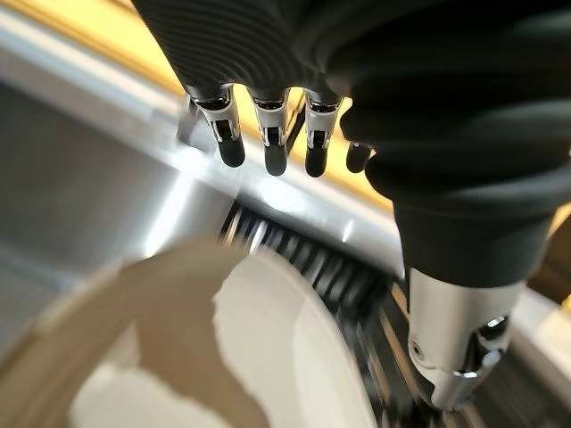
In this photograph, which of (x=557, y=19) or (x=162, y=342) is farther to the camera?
(x=162, y=342)

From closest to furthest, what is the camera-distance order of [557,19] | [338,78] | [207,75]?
[557,19] < [338,78] < [207,75]

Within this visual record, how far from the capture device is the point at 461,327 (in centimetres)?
7.3

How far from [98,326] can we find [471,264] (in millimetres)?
152

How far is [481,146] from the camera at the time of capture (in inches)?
1.82

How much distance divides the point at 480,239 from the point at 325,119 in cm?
10.5

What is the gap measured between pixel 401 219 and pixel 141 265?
14.5cm

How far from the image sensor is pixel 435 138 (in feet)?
0.161

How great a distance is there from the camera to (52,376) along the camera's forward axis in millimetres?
110

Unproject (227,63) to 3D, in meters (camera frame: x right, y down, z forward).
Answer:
(-0.017, -0.046, 0.077)

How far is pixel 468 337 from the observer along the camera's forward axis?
0.243ft

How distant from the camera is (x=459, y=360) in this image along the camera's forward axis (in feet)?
0.260

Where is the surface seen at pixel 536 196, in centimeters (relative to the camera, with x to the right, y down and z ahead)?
(4.3, -0.6, 4.9)

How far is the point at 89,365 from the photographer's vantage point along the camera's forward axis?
122 millimetres

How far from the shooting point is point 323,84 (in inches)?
3.12

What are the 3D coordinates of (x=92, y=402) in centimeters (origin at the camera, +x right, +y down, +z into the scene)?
(-8.3, 7.3, 11.7)

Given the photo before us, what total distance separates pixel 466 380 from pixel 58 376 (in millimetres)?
148

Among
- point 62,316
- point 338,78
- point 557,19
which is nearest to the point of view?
point 557,19

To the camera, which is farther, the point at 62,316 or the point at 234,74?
the point at 62,316

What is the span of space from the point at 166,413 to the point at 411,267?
0.127 m

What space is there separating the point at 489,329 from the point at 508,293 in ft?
0.040

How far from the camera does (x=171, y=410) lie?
12.9 cm
